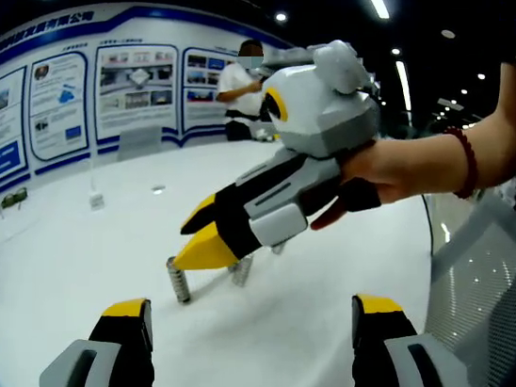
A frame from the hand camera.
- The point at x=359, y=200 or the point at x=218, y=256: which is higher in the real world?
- The point at x=359, y=200.
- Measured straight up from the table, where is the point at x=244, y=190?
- 11.0 centimetres.
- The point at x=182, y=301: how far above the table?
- 0.0 centimetres.
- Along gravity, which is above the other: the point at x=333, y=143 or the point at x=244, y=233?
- The point at x=333, y=143.
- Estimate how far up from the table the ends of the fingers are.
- 7.2 centimetres.
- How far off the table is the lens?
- 17.5 centimetres.
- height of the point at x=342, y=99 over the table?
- 19.3 centimetres.
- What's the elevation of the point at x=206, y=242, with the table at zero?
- 9.7 centimetres.
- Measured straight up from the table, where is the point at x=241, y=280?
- 0.0 centimetres.
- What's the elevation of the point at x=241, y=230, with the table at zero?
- 10.5 centimetres.
